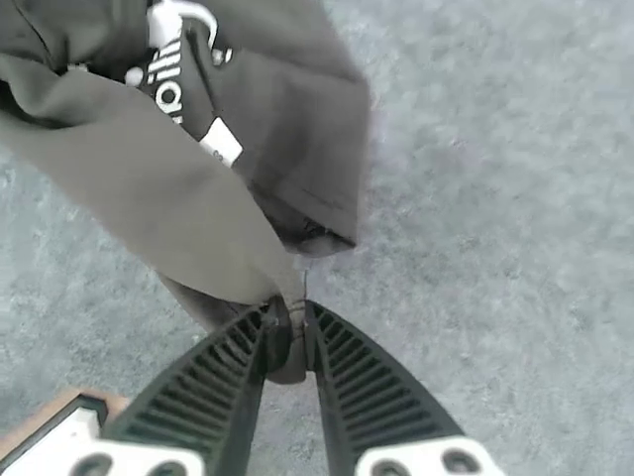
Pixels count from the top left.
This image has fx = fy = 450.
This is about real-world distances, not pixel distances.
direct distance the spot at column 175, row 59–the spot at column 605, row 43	27 cm
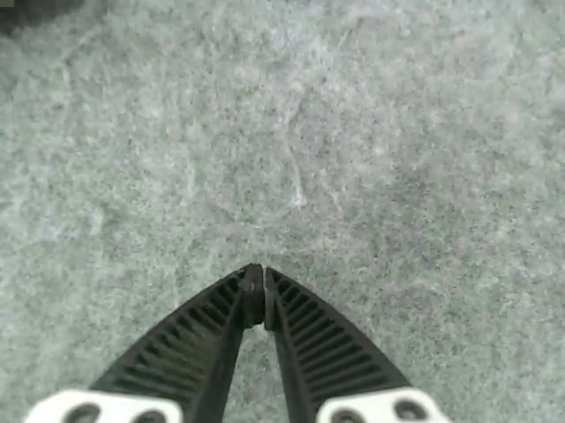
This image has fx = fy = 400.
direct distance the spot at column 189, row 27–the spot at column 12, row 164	7 cm
